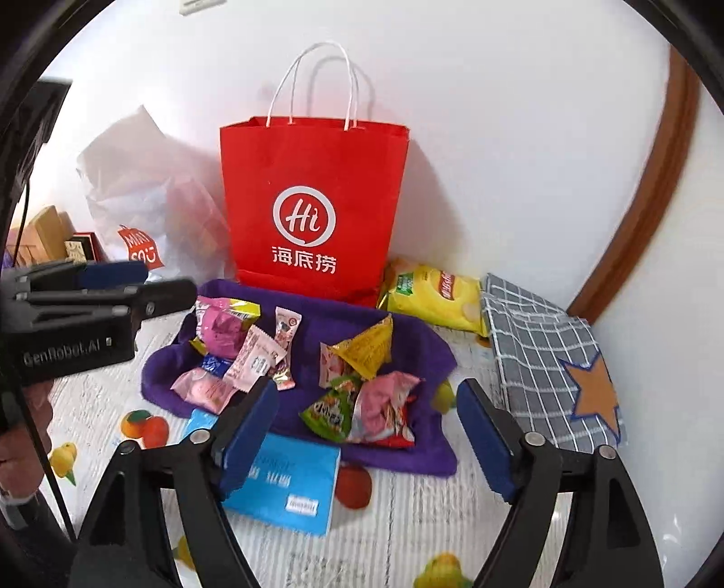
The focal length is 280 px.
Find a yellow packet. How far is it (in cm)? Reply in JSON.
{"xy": [365, 352], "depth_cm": 31.2}
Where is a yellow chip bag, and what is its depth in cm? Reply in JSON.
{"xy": [443, 299], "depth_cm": 43.1}
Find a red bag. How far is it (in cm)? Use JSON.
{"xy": [312, 188], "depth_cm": 30.1}
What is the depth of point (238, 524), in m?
0.196
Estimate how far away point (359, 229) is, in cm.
33.1
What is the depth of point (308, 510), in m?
0.184
